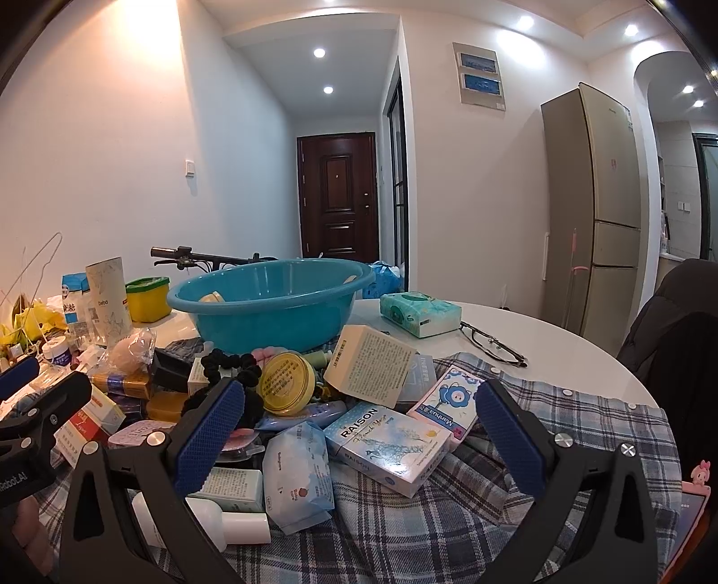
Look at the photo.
Could you estimate how far point [407, 257] is from the camera? A rough figure will do. -> 2495 millimetres
Could you estimate how far point [271, 494] is from the camera? A rough figure will do. -> 139 millimetres
Could you estimate how far point [234, 307] is from the camera? A rough figure will do. -> 277 millimetres
Could you estimate how far point [563, 223] is from the camera? A rough figure will do. -> 1299 millimetres
